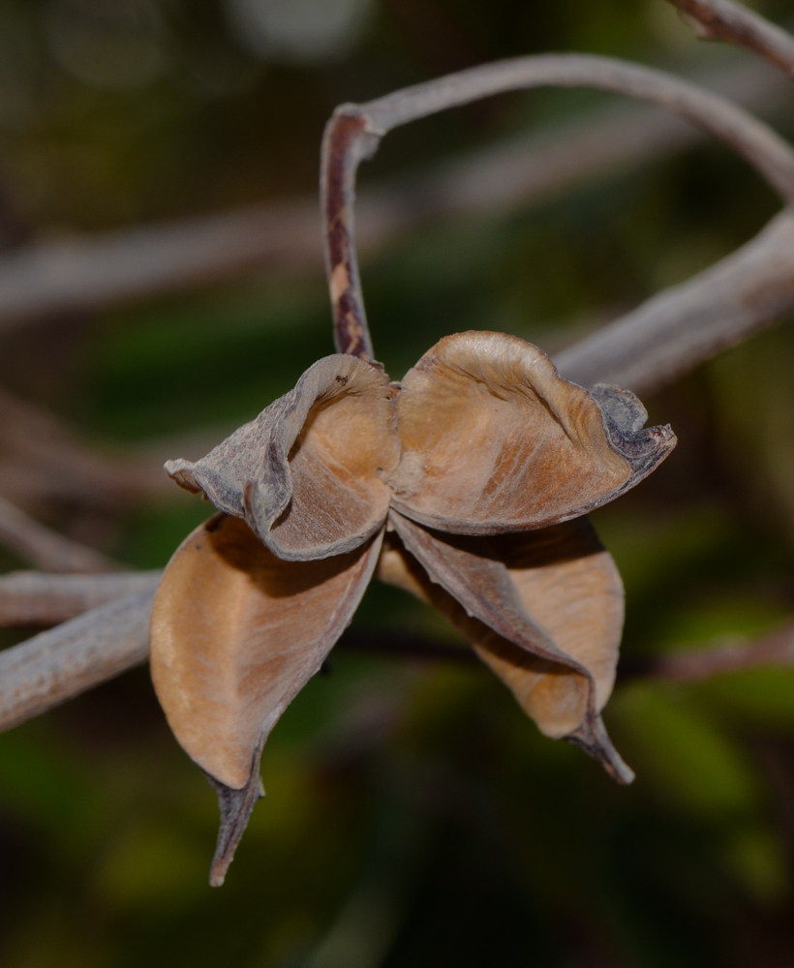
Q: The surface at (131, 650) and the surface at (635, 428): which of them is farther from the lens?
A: The surface at (131, 650)
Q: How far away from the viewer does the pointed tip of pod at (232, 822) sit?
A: 3.8 in
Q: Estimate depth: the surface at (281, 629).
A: 4.0 in
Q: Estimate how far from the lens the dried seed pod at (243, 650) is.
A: 4.0 in
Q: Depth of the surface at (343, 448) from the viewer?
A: 3.9 in
